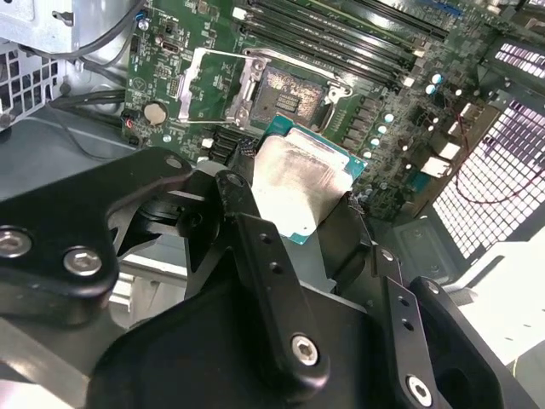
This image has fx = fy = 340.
**In this picture, how far from the camera is the surface at [224, 139]?**
32.9 cm

**What is the distance between the surface at [466, 348] and the surface at [499, 389], measured point to point?**
1.2 cm

**Does the surface at [444, 62] fall at a range of less than 20 cm from the camera?**
no

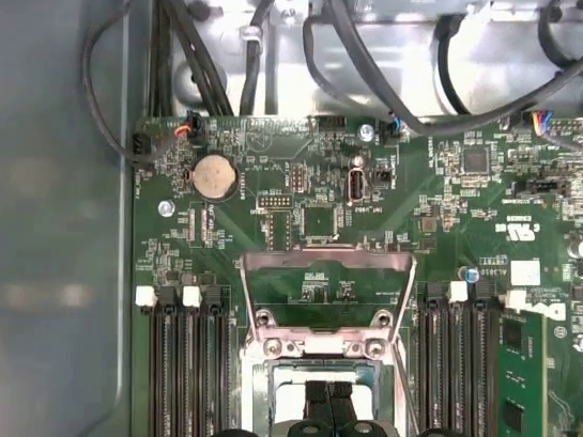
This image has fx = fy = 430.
**In this picture, how far from the camera is the surface at [67, 285]?**
15.4 cm

**What is the distance between the surface at [480, 169] and the surface at [536, 435], measured point to point?**
11.5 cm

**Does the surface at [480, 169] fall at a range of less than 40 cm from the camera?**
yes

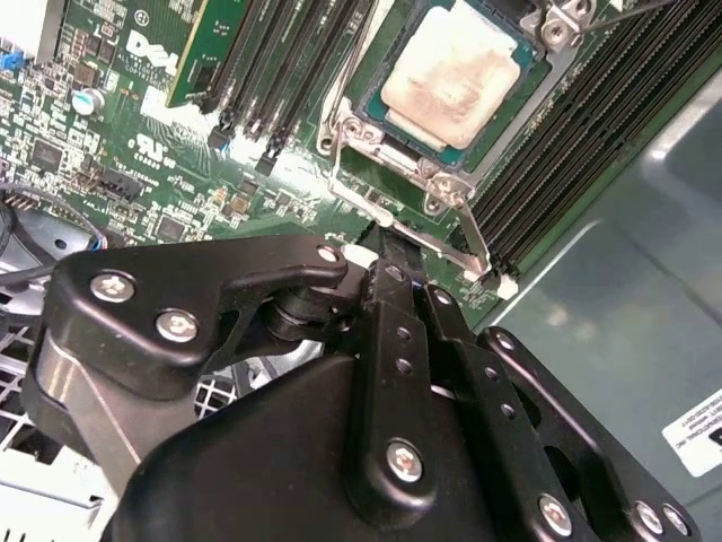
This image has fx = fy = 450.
**In this picture, how far from the camera is the surface at [646, 382]?**
14.8 cm

**What is the distance between the surface at [147, 163] and the surface at [581, 160], measured point to point?**
18.9 cm

**Does the surface at [581, 160] fall at a range of less than 8.7 cm from the camera?**
no

